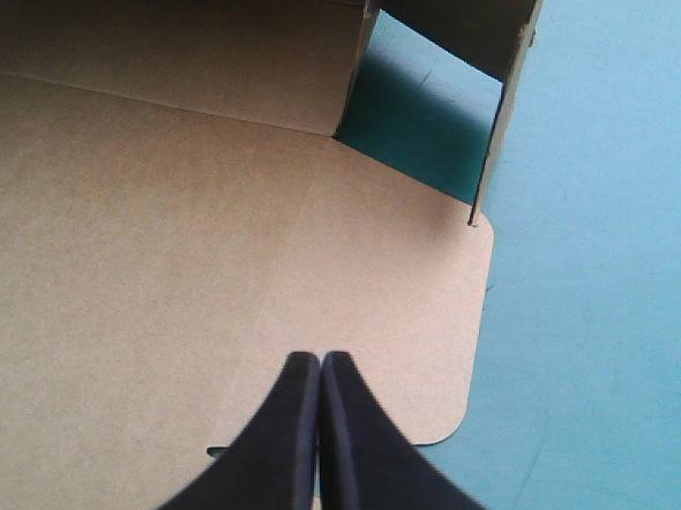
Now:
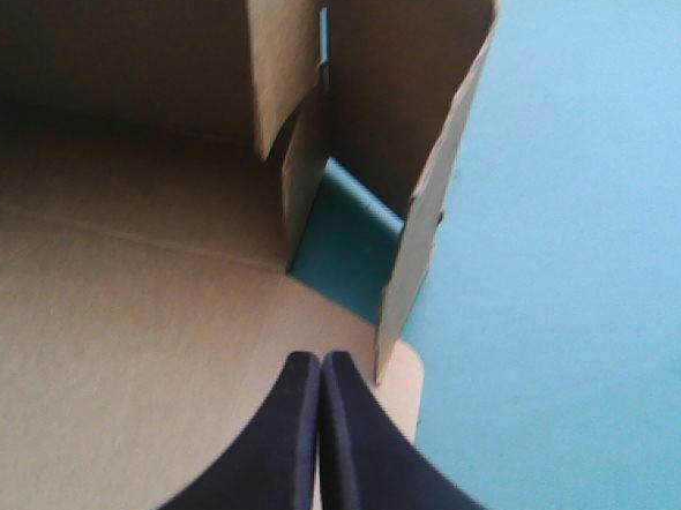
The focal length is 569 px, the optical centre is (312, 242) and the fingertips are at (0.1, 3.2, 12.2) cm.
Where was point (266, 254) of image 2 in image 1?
[313, 117]
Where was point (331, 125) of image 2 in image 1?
out of view
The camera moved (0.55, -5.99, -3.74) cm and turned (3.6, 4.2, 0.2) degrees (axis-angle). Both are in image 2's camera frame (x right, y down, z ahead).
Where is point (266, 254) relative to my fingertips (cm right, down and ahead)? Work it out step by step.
Match in image 1: (313, 117)
Lens distortion: small
Without the rotation = (313, 117) rotated by (-3.6, -4.2, -0.2) degrees = (271, 154)
Parallax in y = 154 - 254 = -100 px
Pixels from centre = 154 - 242 = -88 px
Depth = (focal length × move down - pixels from centre × move ahead) / parallax = (569 × (-5.99) - (-88) × (-3.74)) / (-100) = (-3408.31 - 329.12) / (-100) = -3737.43 / (-100) = 37.4 cm
Right of the camera = (x - centre x) × depth / focal length = (266 - 312) × 37.4 / 569 = -3.0 cm
Down from the camera = (y - centre y) × depth / focal length = (254 - 242) × 37.4 / 569 = 0.8 cm
From the fingertips = (right, down, depth) - fingertips = (-3.0, 0.8, 37.4) - (0.1, 3.2, 12.2) = (-3.1, -2.4, 25.2) cm
Between the fingers? no
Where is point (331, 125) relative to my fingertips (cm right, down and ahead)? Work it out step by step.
Match in image 1: out of view, so can't triangulate
Estimated depth ≈ 36.9 cm
Right of the camera = (x - centre x) × depth / focal length = (331 - 312) × 36.9 / 569 = 1.2 cm
Down from the camera = (y - centre y) × depth / focal length = (125 - 242) × 36.9 / 569 = -7.6 cm
From the fingertips = (right, down, depth) - fingertips = (1.2, -7.6, 36.9) - (0.1, 3.2, 12.2) = (1.1, -10.8, 24.7) cm
Between the fingers? no
